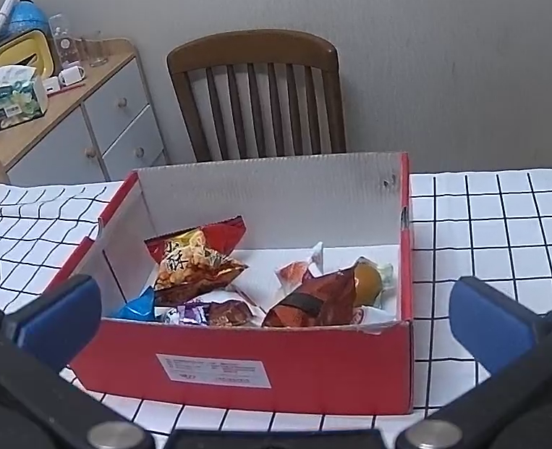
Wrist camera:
estimated depth of the spot at pixel (213, 210) (metres): 0.548
depth at the spot at pixel (279, 95) (metres): 1.269
depth of the spot at pixel (179, 88) (metres): 1.298
range to the spot at pixel (157, 289) (metres): 0.477
nearer the camera, the spot at pixel (134, 3) or the spot at pixel (63, 327): spot at pixel (63, 327)
depth of the spot at pixel (125, 435) (metres): 0.060
